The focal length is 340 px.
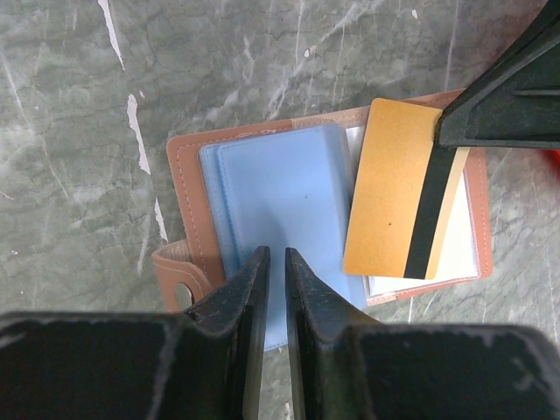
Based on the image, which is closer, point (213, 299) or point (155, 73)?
point (213, 299)

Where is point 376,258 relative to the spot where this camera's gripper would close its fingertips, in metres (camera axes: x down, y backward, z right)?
(0.004, -0.022, 0.047)

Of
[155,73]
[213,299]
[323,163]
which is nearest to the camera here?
[213,299]

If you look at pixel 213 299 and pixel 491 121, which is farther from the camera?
pixel 491 121

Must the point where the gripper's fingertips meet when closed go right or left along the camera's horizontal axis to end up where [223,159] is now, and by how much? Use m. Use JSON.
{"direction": "left", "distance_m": 0.024}

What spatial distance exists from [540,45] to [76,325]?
18.5 centimetres

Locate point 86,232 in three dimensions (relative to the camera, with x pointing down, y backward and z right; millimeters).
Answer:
(8, -128, -73)

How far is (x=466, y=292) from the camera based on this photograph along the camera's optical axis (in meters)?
0.233

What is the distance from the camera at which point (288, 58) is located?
160 mm

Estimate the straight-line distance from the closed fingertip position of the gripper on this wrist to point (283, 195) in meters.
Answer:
0.027

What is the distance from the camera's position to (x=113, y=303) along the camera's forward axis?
0.134 m

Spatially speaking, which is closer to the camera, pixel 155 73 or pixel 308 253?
pixel 155 73

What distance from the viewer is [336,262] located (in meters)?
0.168

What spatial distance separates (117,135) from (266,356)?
120 mm

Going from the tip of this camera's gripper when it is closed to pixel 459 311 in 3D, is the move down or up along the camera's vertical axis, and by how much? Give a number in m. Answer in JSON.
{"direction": "down", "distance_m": 0.049}

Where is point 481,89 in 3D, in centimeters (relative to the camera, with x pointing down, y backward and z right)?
(-5.4, -14.9, 8.9)

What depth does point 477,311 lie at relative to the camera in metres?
0.240

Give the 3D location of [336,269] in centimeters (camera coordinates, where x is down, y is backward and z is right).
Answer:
(2.8, -16.8, 2.8)

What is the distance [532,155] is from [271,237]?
227 millimetres

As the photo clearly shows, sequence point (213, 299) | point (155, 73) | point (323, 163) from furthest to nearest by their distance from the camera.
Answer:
point (323, 163) → point (155, 73) → point (213, 299)

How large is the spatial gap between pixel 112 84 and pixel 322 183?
0.096 m

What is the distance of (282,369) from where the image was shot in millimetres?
171

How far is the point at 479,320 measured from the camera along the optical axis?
24.2cm

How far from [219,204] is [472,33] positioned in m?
0.200

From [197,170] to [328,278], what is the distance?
0.264ft

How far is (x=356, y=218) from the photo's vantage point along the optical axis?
0.167 m

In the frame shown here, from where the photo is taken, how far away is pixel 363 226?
0.550ft
